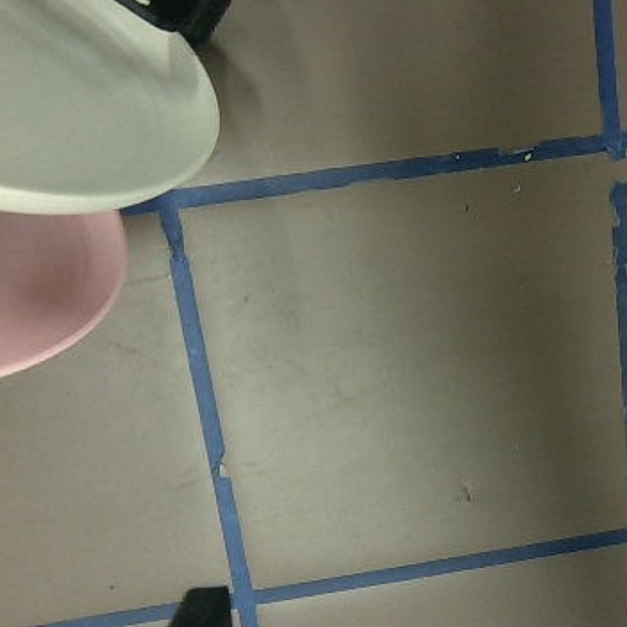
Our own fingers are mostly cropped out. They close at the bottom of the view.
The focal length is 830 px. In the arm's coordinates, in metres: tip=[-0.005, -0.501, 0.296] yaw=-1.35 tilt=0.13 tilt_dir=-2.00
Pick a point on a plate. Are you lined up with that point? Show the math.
Plate: at (2, 88)
Where the gripper would land: (382, 307)
Error right in the picture ≈ -0.149 m
Error up in the picture ≈ 0.112 m
Picture right, in the arm's axes = (cos(yaw), sin(yaw)) = (cos(-1.35), sin(-1.35)) = (0.219, -0.976)
Picture up, in the arm's axes = (-sin(yaw), cos(yaw)) = (0.976, 0.219)
Move = error right × picture right + error up × picture up = -0.149 × (0.219, -0.976) + 0.112 × (0.976, 0.219) = (0.077, 0.170) m
Target = tip + move = (-0.005, -0.501) + (0.077, 0.170) = (0.072, -0.331) m
Length of the move = √(0.077² + 0.170²) = 0.187 m
Lined up (within 0.02 m)? 0.187 ≥ 0.02, so no
